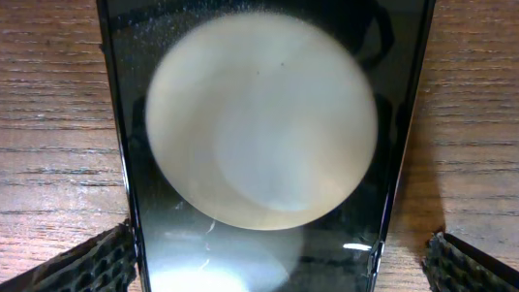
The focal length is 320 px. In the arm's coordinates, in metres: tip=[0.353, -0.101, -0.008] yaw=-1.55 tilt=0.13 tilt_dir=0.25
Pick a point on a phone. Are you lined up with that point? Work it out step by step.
Phone: at (215, 266)
Spot straight below the gripper: (285, 246)
Offset right in the picture ≈ -0.022 m
Offset up in the picture ≈ -0.009 m
Picture right, in the arm's axes = (cos(yaw), sin(yaw)) = (cos(-1.55), sin(-1.55)) = (0.021, -1.000)
Picture up, in the arm's axes = (-sin(yaw), cos(yaw)) = (1.000, 0.021)
Move = offset right * picture right + offset up * picture up = -0.022 * (0.021, -1.000) + (-0.009) * (1.000, 0.021) = (-0.009, 0.022) m
Target = tip + move = (0.353, -0.101) + (-0.009, 0.022) = (0.344, -0.079) m
Distance to move = sqrt((-0.009)^2 + 0.022^2) = 0.024 m
Lined up (within 0.02 m)? 0.024 >= 0.02, so no
